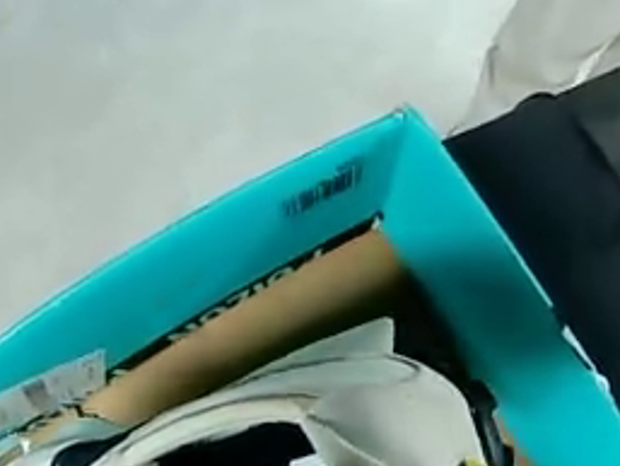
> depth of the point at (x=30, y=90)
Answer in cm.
Roughly 139.9cm.
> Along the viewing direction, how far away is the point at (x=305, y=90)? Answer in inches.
Around 51.9in.
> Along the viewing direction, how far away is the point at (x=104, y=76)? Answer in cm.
Around 138.5cm.
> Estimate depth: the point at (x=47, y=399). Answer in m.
I'd estimate 0.267m.
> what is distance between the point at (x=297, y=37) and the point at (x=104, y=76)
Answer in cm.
Just about 58.3cm.
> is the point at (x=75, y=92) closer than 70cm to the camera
no
